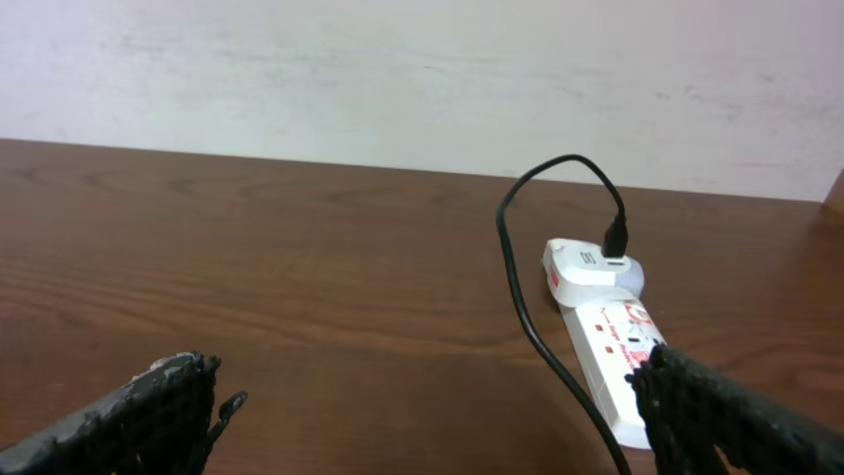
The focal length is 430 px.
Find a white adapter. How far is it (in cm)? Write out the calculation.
Location: (596, 284)
Opposite edges: (576, 353), (653, 323)
Size in the image = √((653 - 576)² + (353 - 323)²) = 83 px
Physical size ≈ 6.5 cm
Depth = focal length · physical size / size in the image = 430 · 6.5 / 83 = 33.7 cm
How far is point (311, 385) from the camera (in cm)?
28.5
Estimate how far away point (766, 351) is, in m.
0.344
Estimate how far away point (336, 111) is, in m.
0.574
